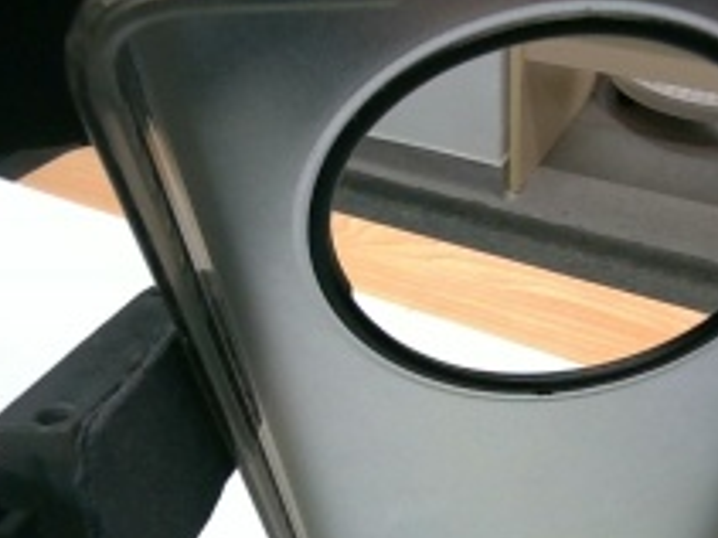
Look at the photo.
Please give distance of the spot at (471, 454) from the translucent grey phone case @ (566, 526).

0.9 in

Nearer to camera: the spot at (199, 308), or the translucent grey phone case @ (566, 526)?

The spot at (199, 308)

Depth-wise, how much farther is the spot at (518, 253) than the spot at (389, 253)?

38.3 in

